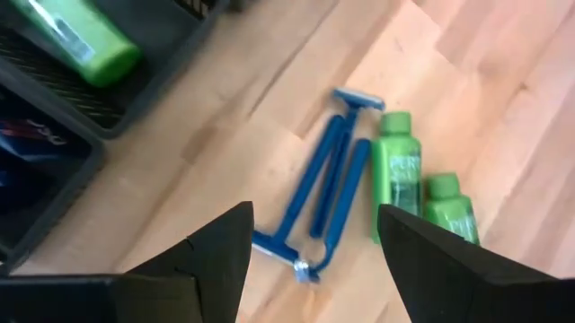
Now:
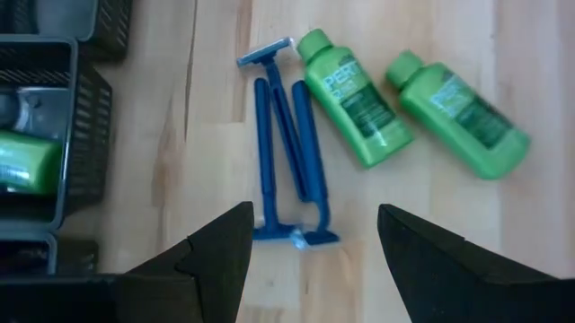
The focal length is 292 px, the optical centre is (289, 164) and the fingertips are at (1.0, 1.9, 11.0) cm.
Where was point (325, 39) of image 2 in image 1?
[408, 125]
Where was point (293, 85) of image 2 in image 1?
[360, 139]
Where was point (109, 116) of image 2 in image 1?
[191, 52]
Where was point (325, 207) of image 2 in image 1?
[330, 253]
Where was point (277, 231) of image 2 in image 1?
[279, 247]
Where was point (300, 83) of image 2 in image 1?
[367, 143]
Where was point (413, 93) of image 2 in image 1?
[440, 209]
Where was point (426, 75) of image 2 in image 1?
[456, 202]
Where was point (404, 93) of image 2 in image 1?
[434, 204]
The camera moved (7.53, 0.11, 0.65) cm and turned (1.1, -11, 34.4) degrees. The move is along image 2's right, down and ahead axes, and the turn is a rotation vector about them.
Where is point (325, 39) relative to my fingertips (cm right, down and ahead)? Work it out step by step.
In image 1: (408, 125)
Lens distortion: small
Without the rotation = (408, 125) rotated by (-1.1, 11, -34.4) degrees = (428, 44)
Disparity in x = 428 − 325 = 103 px
Pixels from centre = 428 − 289 = 139 px
Depth = (focal length × move right − pixels from centre × move ahead) / disparity = (292 × 7.53 − 139 × 0.65) / 103 = (2198.76 − 90.35) / 103 = 2108.41 / 103 = 20.5 cm
Right of the camera = (x − centre x) × depth / focal length = (325 − 289) × 20.5 / 292 = 2.5 cm
Down from the camera = (y − centre y) × depth / focal length = (39 − 164) × 20.5 / 292 = -8.8 cm
From the fingertips = (right, down, depth) − fingertips = (2.5, -8.8, 20.5) − (1.0, 1.9, 11.0) = (1.5, -10.7, 9.5) cm
If I closed now, would that point be between the fingertips? no
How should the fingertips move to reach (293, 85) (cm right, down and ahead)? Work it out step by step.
In image 1: (360, 139)
Lens distortion: small
Without the rotation = (360, 139) rotated by (-1.1, 11, -34.4) degrees = (392, 88)
Disparity in x = 392 − 293 = 99 px
Pixels from centre = 392 − 289 = 103 px
Depth = (focal length × move right − pixels from centre × move ahead) / disparity = (292 × 7.53 − 103 × 0.65) / 99 = (2198.76 − 66.95) / 99 = 2131.81 / 99 = 21.5 cm
Right of the camera = (x − centre x) × depth / focal length = (293 − 289) × 21.5 / 292 = 0.3 cm
Down from the camera = (y − centre y) × depth / focal length = (85 − 164) × 21.5 / 292 = -5.8 cm
From the fingertips = (right, down, depth) − fingertips = (0.3, -5.8, 21.5) − (1.0, 1.9, 11.0) = (-0.7, -7.7, 10.5) cm
If I closed now, would that point be between the fingertips? no
